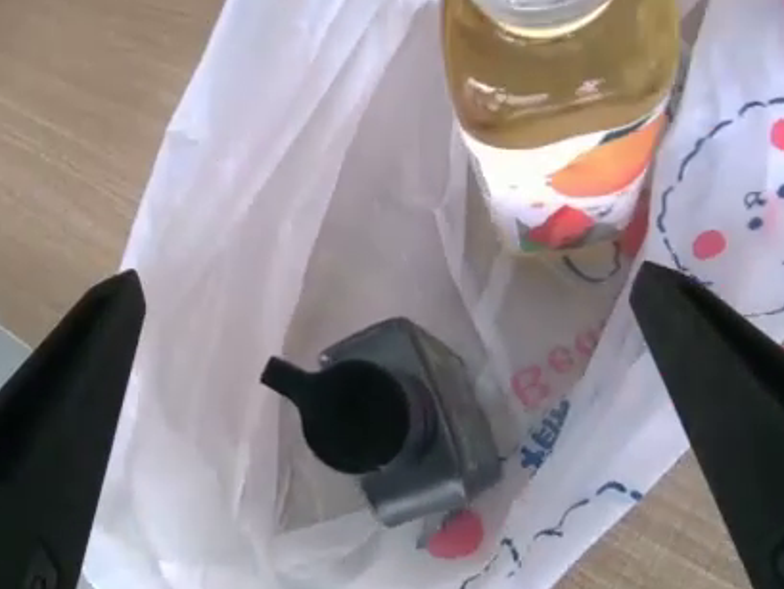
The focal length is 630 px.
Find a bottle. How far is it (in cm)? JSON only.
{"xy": [560, 43], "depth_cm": 14.8}
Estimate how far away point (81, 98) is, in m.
0.413
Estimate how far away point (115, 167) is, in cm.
38.9
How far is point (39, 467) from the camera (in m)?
0.082
